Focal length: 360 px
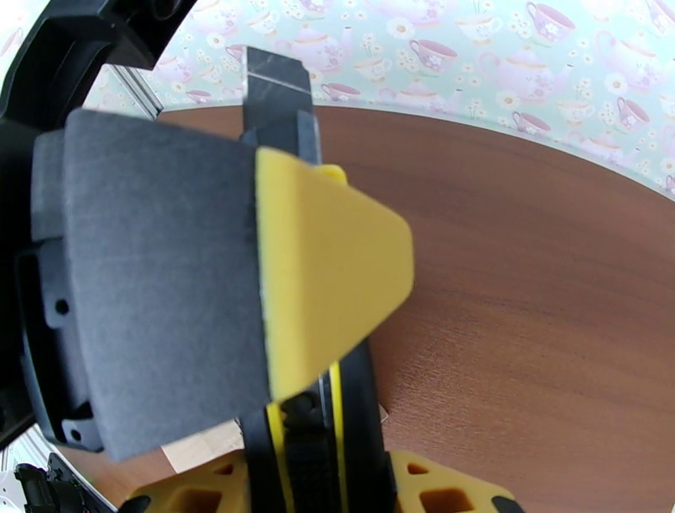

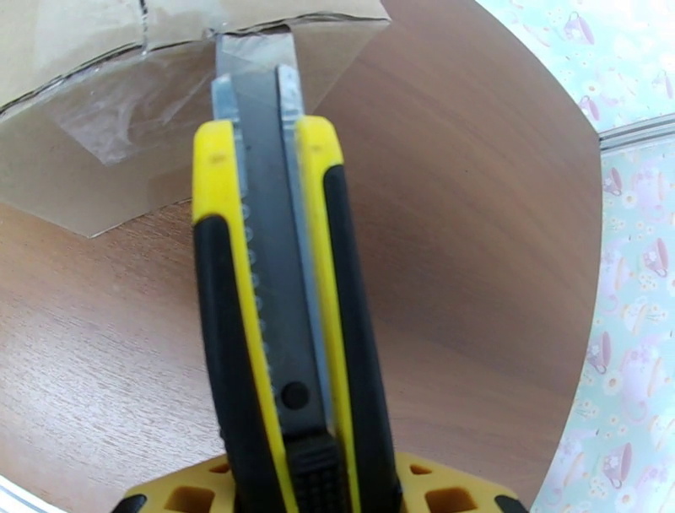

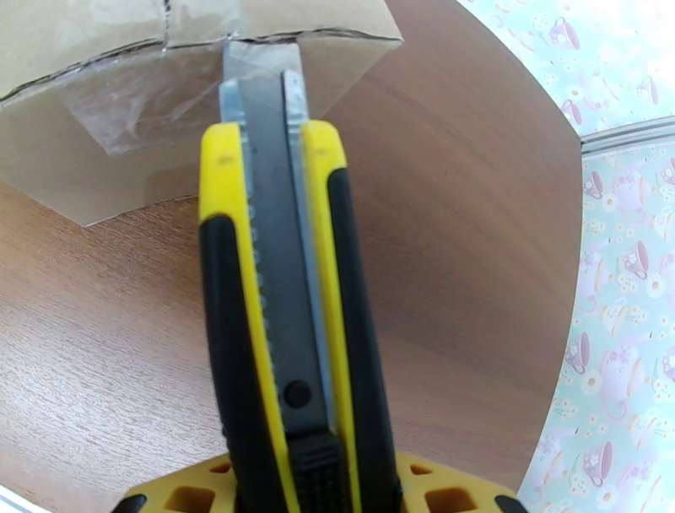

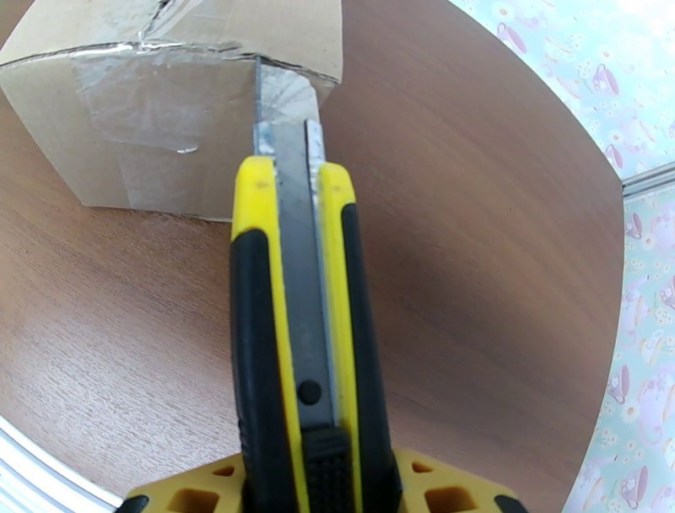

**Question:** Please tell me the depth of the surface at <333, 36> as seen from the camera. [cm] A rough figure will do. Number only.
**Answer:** 10

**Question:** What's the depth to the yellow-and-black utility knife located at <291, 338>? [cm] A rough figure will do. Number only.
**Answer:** 7

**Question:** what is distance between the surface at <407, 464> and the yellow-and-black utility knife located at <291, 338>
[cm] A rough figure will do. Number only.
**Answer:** 4

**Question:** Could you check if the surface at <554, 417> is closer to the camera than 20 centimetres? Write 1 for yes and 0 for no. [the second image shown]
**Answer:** 0

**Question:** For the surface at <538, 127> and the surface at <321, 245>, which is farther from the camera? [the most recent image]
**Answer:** surface at <538, 127>

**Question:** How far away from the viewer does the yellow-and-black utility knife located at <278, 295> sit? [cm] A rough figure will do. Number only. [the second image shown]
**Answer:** 6

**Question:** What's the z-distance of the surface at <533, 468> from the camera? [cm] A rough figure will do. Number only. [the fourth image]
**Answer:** 31

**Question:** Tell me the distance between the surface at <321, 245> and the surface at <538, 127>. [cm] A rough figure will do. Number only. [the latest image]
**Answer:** 47

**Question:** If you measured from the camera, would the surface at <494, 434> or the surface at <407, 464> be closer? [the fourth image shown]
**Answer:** surface at <407, 464>

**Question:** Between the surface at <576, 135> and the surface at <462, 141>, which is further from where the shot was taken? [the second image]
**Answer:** surface at <576, 135>

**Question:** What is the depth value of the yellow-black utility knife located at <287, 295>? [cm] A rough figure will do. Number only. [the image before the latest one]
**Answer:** 6

